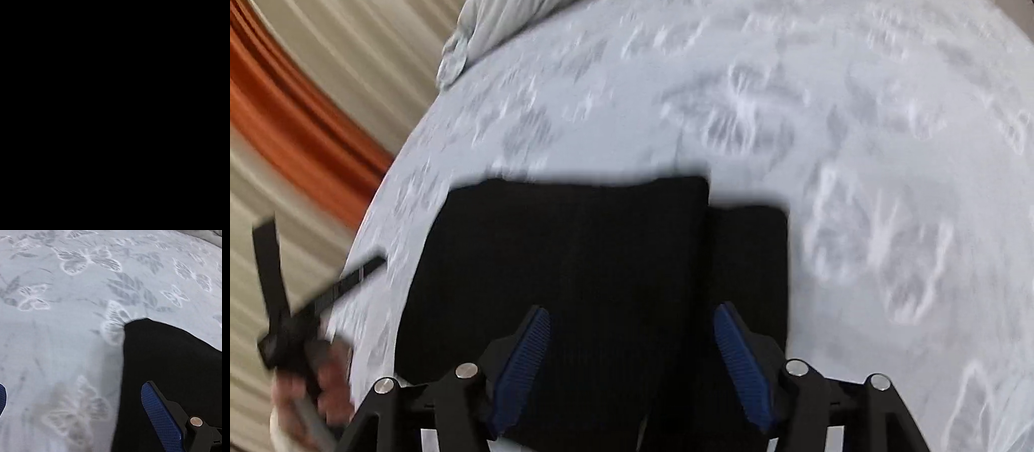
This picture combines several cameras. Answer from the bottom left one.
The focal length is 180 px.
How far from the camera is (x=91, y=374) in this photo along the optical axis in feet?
0.70

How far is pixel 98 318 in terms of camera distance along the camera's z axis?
27.1 centimetres

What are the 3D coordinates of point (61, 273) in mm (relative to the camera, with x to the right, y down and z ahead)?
(-91, -128, 319)

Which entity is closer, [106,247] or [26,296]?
[26,296]

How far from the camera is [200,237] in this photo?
75.6cm

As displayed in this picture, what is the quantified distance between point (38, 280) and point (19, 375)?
18.4 cm

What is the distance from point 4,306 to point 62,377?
0.15 meters

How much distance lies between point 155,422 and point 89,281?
280 mm

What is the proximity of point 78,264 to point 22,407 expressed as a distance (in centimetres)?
29.6

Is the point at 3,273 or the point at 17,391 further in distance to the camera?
the point at 3,273

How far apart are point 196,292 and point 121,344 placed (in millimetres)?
263

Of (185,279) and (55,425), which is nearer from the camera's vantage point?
(55,425)

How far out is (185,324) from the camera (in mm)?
307

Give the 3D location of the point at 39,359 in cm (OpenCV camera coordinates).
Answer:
(-8.7, 2.3, 20.9)

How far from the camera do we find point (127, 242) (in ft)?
1.55

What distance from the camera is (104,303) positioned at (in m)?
0.29

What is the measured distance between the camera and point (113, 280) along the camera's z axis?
1.109 feet

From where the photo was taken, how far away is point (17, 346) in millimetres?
211

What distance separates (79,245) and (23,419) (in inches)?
16.09

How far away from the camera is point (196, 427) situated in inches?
2.90

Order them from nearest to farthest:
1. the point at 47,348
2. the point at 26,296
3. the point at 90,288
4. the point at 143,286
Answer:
1. the point at 47,348
2. the point at 26,296
3. the point at 90,288
4. the point at 143,286

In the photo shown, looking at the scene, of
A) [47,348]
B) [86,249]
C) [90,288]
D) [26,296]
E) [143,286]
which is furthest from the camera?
[86,249]

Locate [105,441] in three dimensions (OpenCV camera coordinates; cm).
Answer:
(-0.2, 10.6, 17.3)
